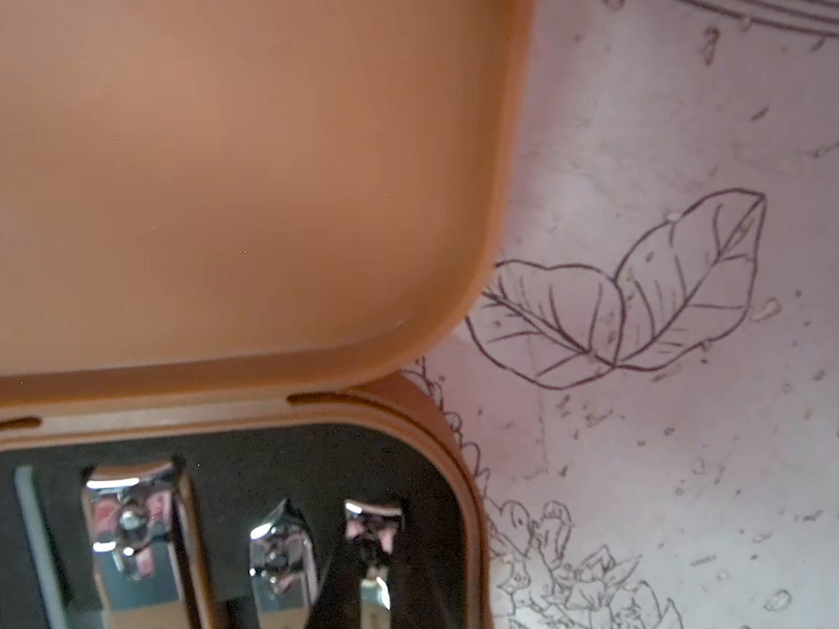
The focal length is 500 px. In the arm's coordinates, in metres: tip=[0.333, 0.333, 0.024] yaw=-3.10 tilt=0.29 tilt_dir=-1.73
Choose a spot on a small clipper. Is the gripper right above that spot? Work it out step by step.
Small clipper: at (371, 531)
Going straight down, the gripper lands at: (378, 564)
Error right in the image ≈ -0.002 m
Error up in the image ≈ 0.009 m
Image right, in the arm's axes = (cos(yaw), sin(yaw)) = (cos(-3.10), sin(-3.10)) = (-0.999, -0.042)
Image up, in the arm's axes = (-sin(yaw), cos(yaw)) = (0.042, -0.999)
Move = error right × image right + error up × image up = -0.002 × (-0.999, -0.042) + 0.009 × (0.042, -0.999) = (0.002, -0.009) m
New position = tip + move = (0.333, 0.333) + (0.002, -0.009) = (0.335, 0.324) m
Distance to move = √(0.002² + (-0.009)²) = 0.009 m
Lined up (within 0.02 m)? 0.009 < 0.02, so yes
